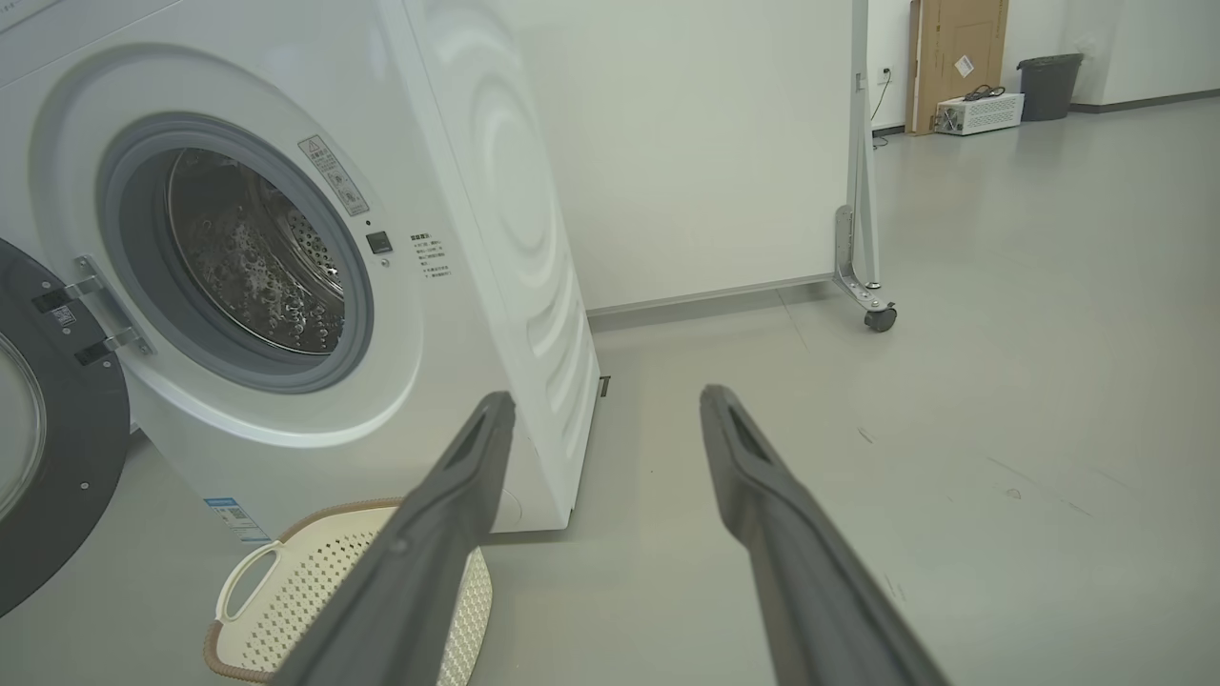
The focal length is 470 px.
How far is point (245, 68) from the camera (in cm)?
39.2
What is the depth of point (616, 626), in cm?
54.0
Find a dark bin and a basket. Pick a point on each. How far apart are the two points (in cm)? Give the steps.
Dark bin: at (1048, 70), depth ≈ 224.0 cm
Basket: at (286, 582), depth ≈ 57.5 cm
Offset across the image ≈ 312.3 cm
Depth offset = 224.0 − 57.5 = 166.5 cm
Total distance = √(offset across the image² + depth offset²) = √(312.3² + 166.5²) = 353.9 cm
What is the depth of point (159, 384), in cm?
58.6
